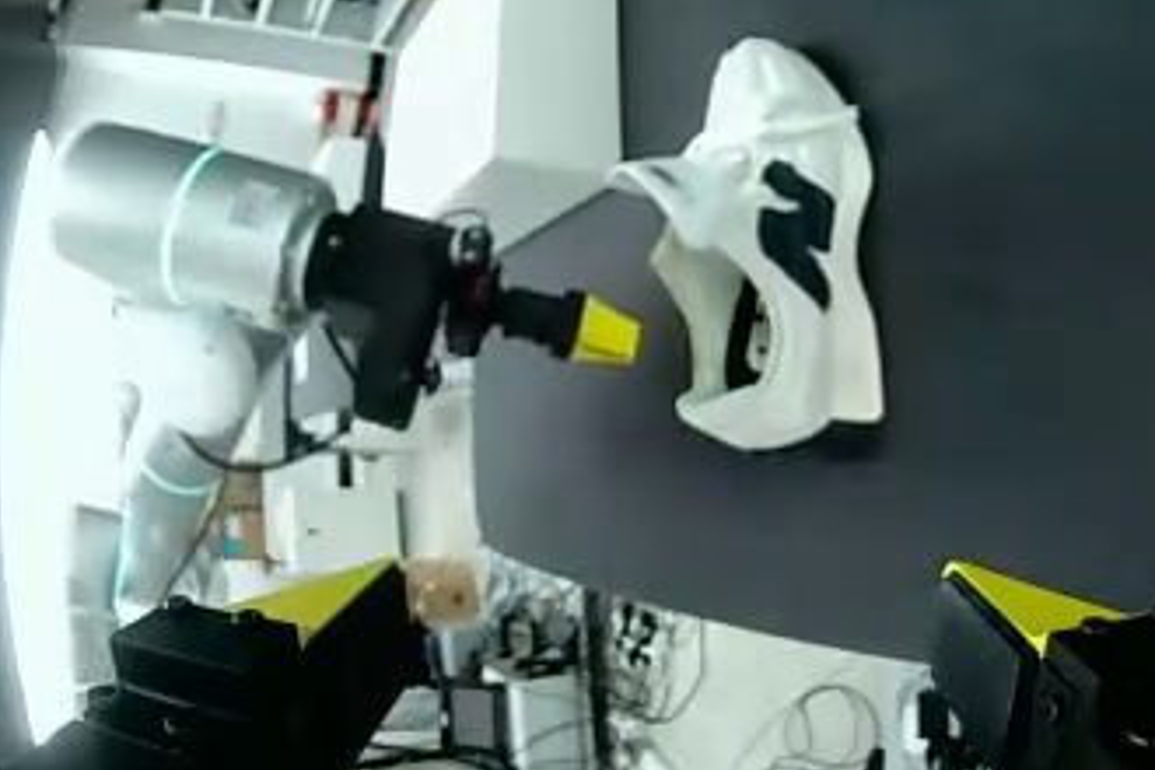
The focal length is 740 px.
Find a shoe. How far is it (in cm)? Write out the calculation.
Location: (761, 197)
Opposite edges: (660, 275), (861, 216)
Apparent size = √((861 − 660)² + (275 − 216)²) = 209 px
Physical size ≈ 13.6 cm
Distance = focal length × physical size / apparent size = 740 × 13.6 / 209 = 48.2 cm
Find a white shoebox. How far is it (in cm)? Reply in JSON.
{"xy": [505, 82], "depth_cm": 65.3}
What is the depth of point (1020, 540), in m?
0.368
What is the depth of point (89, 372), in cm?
347.9
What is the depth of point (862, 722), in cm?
131.0
